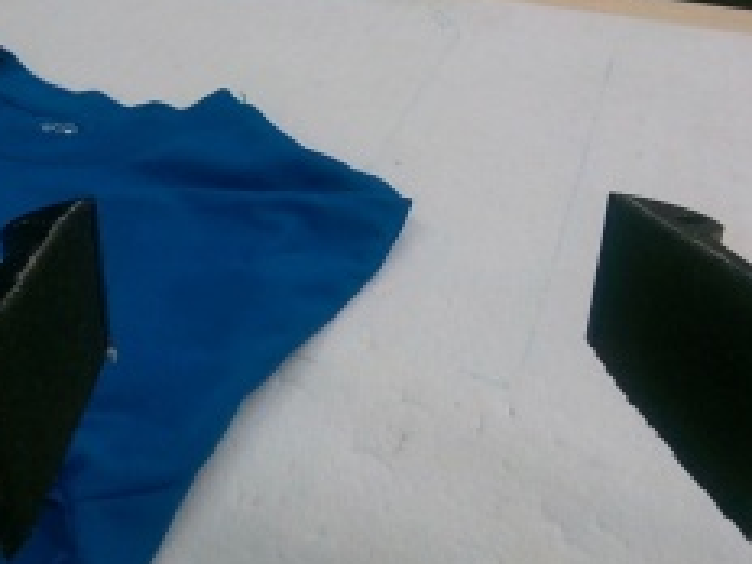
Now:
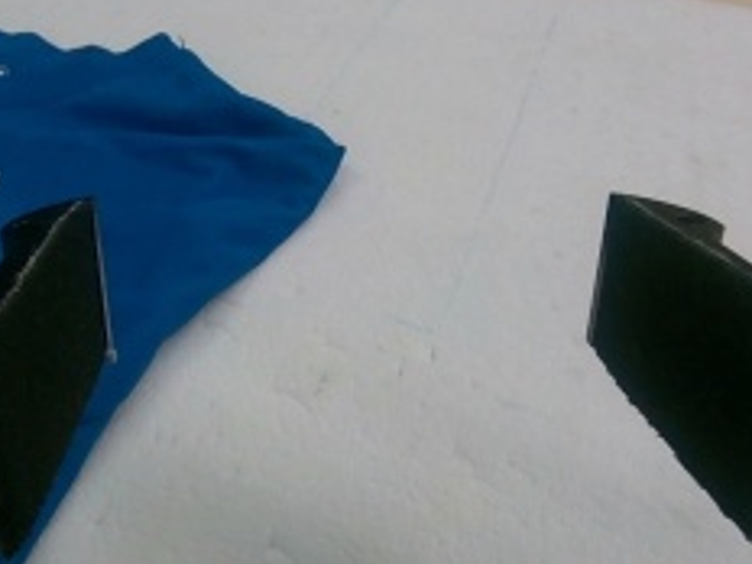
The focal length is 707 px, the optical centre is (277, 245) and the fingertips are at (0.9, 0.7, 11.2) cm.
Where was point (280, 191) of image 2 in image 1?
[349, 245]
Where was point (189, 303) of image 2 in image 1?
[266, 359]
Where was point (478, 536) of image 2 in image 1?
out of view
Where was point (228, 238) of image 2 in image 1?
[300, 293]
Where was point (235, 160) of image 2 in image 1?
[303, 215]
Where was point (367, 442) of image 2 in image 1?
[452, 503]
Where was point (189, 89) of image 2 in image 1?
[254, 144]
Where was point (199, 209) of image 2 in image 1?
[269, 264]
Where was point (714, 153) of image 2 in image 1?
out of view
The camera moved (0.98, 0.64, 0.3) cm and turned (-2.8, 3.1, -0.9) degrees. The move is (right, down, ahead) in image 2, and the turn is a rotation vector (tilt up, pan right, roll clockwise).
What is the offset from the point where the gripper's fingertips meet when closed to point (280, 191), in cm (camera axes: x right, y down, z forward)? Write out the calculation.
Same point in image 1: (349, 245)
Lens distortion: small
Without the rotation = (349, 245) rotated by (2.8, -3.1, 0.9) degrees = (311, 211)
Disparity in x = 311 − 280 = 31 px
Pixels from centre = 311 − 277 = 34 px
Depth = (focal length × move right − pixels from centre × move ahead) / disparity = (707 × 0.98 − 34 × 0.3) / 31 = (692.86 − 10.2) / 31 = 682.66 / 31 = 22.0 cm
Right of the camera = (x − centre x) × depth / focal length = (280 − 277) × 22.0 / 707 = 0.1 cm
Down from the camera = (y − centre y) × depth / focal length = (191 − 245) × 22.0 / 707 = -1.7 cm
Offset = (right, down, depth) − fingertips = (0.1, -1.7, 22.0) − (0.9, 0.7, 11.2) = (-0.8, -2.4, 10.8) cm
Between the fingers? no
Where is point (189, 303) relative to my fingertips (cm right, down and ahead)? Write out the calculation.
Same point in image 1: (266, 359)
Lens distortion: small
Without the rotation = (266, 359) rotated by (2.8, -3.1, 0.9) degrees = (226, 324)
Disparity in x = 226 − 189 = 37 px
Pixels from centre = 226 − 277 = -51 px
Depth = (focal length × move right − pixels from centre × move ahead) / disparity = (707 × 0.98 − (-51) × 0.3) / 37 = (692.86 − (-15.3)) / 37 = 708.16 / 37 = 19.1 cm
Right of the camera = (x − centre x) × depth / focal length = (189 − 277) × 19.1 / 707 = -2.4 cm
Down from the camera = (y − centre y) × depth / focal length = (303 − 245) × 19.1 / 707 = 1.6 cm
Offset = (right, down, depth) − fingertips = (-2.4, 1.6, 19.1) − (0.9, 0.7, 11.2) = (-3.3, 0.9, 7.9) cm
Between the fingers? no
